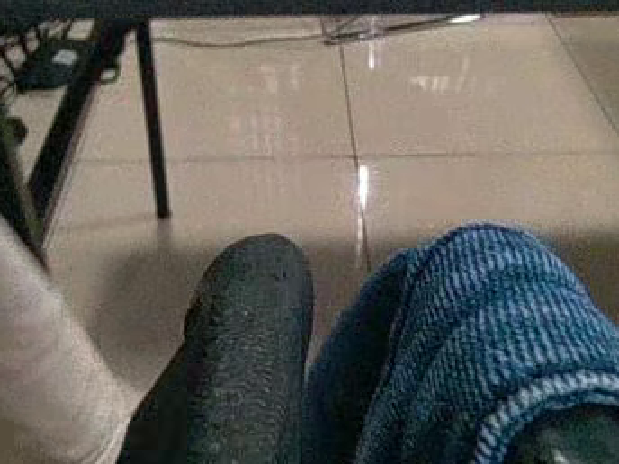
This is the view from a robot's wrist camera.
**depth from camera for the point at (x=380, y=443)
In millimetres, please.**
around 82 millimetres

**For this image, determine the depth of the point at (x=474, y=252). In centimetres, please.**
around 8.6 centimetres

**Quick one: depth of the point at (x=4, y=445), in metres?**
around 0.308 metres

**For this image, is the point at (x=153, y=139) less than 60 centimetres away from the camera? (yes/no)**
no

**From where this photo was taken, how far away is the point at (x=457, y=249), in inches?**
around 3.5 inches

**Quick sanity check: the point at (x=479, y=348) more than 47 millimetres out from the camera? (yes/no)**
yes

